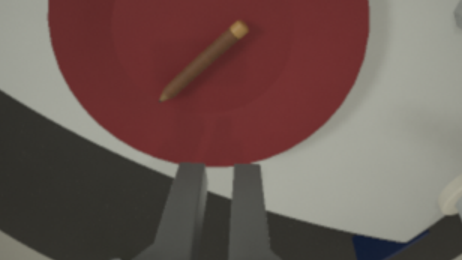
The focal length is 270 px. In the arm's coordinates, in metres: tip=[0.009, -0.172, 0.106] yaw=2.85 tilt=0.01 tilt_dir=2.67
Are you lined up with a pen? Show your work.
Pen: pixel (204, 59)
Going straight down, the gripper lands at: (232, 59)
Offset right in the picture ~ -0.018 m
Offset up in the picture ~ 0.005 m
Picture right, in the arm's axes = (cos(yaw), sin(yaw)) = (cos(2.85), sin(2.85)) = (-0.958, 0.287)
Picture up, in the arm's axes = (-sin(yaw), cos(yaw)) = (-0.287, -0.958)
Move = offset right * picture right + offset up * picture up = -0.018 * (-0.958, 0.287) + 0.005 * (-0.287, -0.958) = (0.016, -0.010) m
Target = tip + move = (0.009, -0.172) + (0.016, -0.010) = (0.025, -0.182) m
Length of the move = sqrt(0.016**2 + (-0.010)**2) = 0.019 m
Lined up (within 0.02 m)? 0.019 < 0.02, so yes
